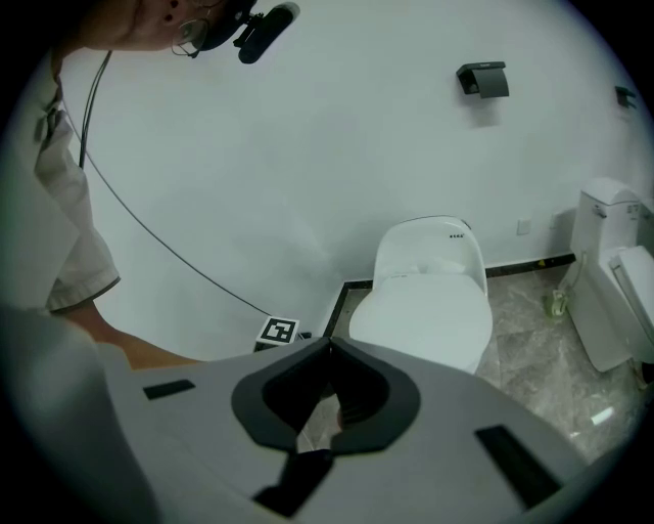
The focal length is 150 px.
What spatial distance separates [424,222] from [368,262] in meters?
0.576

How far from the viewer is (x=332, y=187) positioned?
2.570 feet

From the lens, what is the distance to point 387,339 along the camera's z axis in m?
0.429

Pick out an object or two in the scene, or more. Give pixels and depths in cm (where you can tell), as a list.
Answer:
- toilet (423, 306): 43.8 cm
- paper holder (482, 79)

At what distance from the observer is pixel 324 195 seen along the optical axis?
2.725 ft

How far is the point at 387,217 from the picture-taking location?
781 millimetres

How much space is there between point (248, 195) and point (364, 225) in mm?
635

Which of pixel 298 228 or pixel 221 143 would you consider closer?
pixel 221 143

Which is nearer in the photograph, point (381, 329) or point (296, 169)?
point (381, 329)

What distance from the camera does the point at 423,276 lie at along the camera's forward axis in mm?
511

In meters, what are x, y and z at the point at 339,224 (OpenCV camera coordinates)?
(0.058, -0.227, 0.919)

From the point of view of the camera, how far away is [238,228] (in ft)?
2.025

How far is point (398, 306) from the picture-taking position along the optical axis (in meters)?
0.488

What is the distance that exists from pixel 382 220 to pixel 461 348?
679mm

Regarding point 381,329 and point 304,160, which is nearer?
point 381,329

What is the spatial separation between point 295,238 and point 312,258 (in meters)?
0.173

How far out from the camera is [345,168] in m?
0.689

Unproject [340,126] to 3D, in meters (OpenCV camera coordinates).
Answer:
(0.047, -0.611, 0.563)
